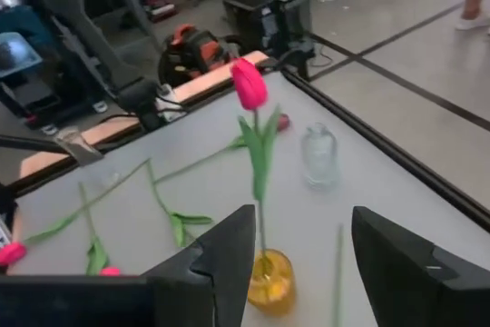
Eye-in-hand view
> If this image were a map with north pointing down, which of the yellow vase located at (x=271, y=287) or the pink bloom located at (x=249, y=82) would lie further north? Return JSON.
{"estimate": "the yellow vase"}
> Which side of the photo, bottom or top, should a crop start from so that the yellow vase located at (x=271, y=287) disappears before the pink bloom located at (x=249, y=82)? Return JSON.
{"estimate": "bottom"}
